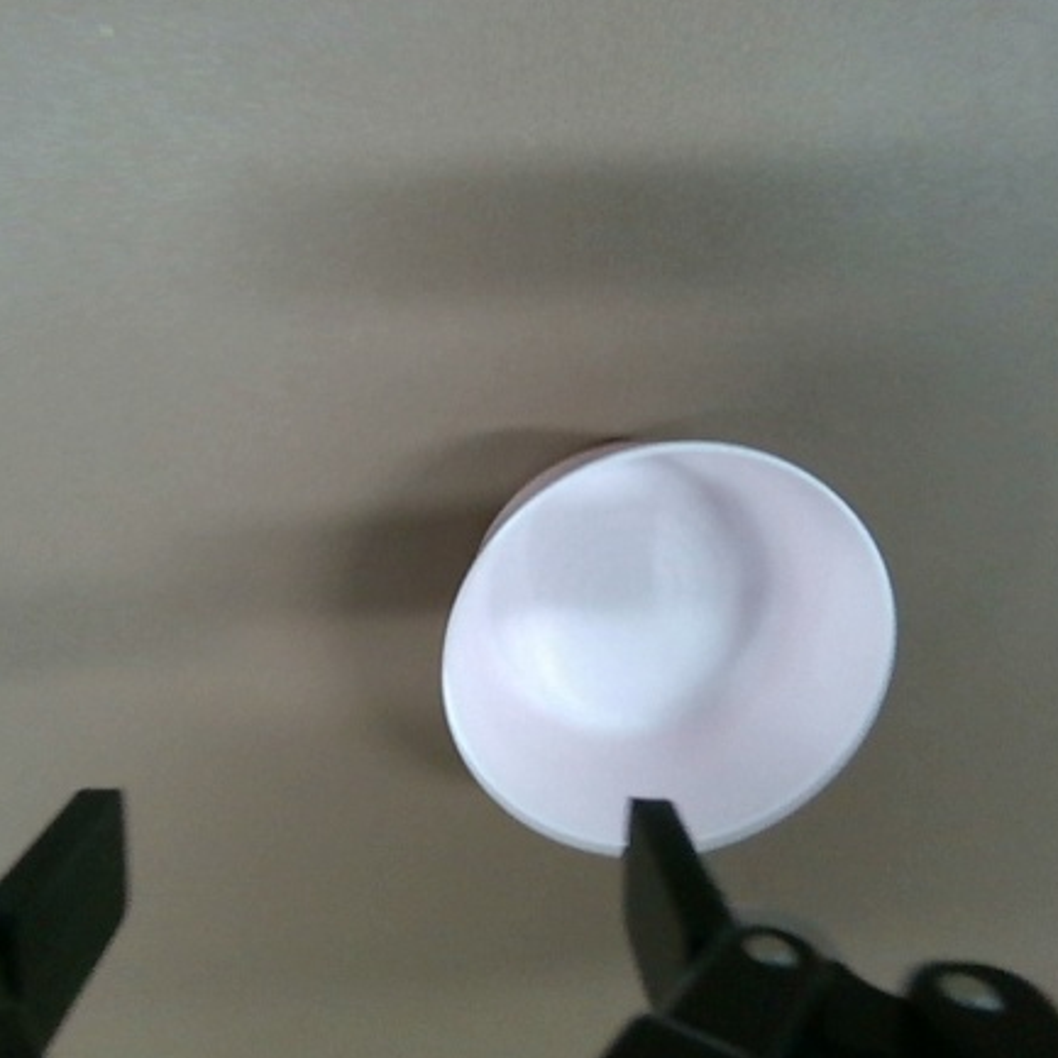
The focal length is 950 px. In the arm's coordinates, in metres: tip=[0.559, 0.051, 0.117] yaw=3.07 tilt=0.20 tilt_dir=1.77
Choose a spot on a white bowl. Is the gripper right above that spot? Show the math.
White bowl: pixel (675, 614)
Spot straight below the gripper: (376, 605)
Gap right in the image ≈ 0.088 m
Gap up in the image ≈ -0.006 m
Image right, in the arm's axes = (cos(yaw), sin(yaw)) = (cos(3.07), sin(3.07)) = (-0.997, 0.072)
Image up, in the arm's axes = (-sin(yaw), cos(yaw)) = (-0.072, -0.997)
Move = gap right × image right + gap up × image up = 0.088 × (-0.997, 0.072) + (-0.006) × (-0.072, -0.997) = (-0.087, 0.012) m
Target = tip + move = (0.559, 0.051) + (-0.087, 0.012) = (0.472, 0.063) m
Length of the move = √((-0.087)² + 0.012²) = 0.088 m
Lined up (within 0.02 m)? 0.088 ≥ 0.02, so no
